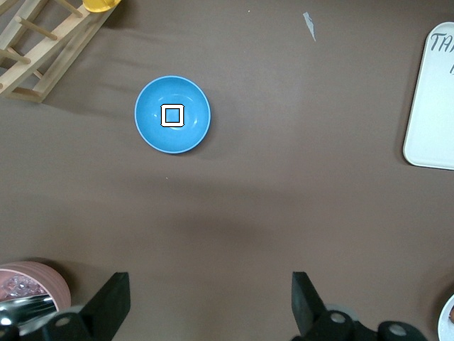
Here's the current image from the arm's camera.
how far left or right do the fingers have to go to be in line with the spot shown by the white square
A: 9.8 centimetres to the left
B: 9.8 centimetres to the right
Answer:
A
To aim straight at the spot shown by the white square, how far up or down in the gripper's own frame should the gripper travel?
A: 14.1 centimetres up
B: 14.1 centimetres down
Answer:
A
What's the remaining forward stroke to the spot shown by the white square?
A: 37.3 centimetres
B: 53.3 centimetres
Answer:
A
